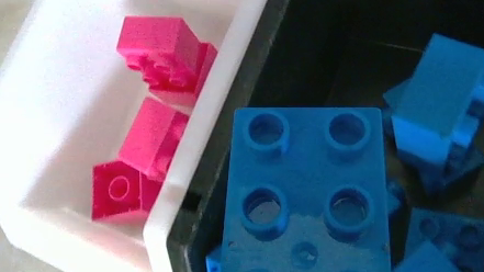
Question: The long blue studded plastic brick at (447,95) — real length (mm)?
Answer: about 42 millimetres

